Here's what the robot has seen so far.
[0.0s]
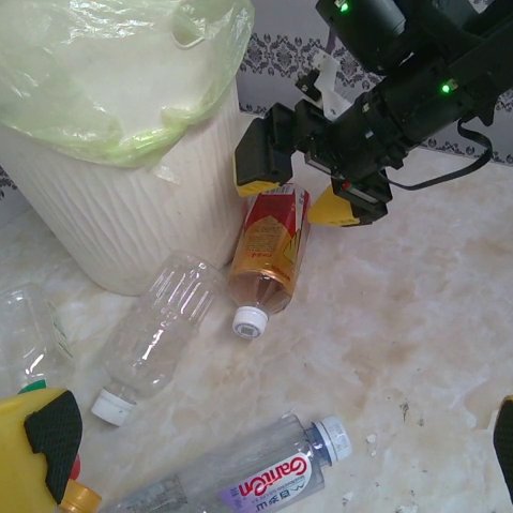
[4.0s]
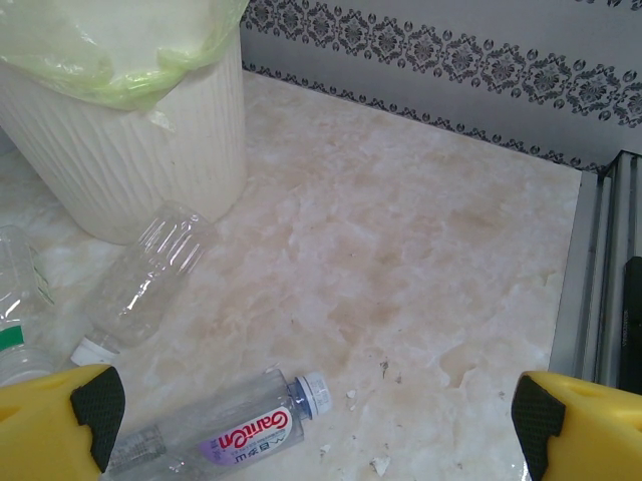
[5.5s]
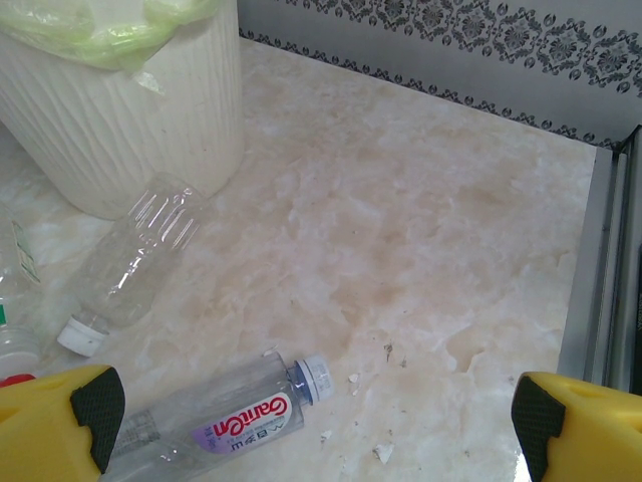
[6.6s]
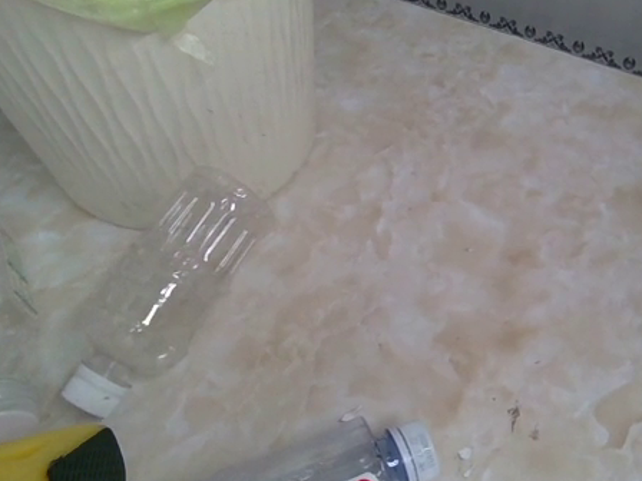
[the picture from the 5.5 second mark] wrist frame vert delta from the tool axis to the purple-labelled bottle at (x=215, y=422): 14 centimetres down
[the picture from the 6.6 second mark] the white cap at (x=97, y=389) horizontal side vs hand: left
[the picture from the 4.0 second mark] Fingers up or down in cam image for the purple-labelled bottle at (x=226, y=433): down
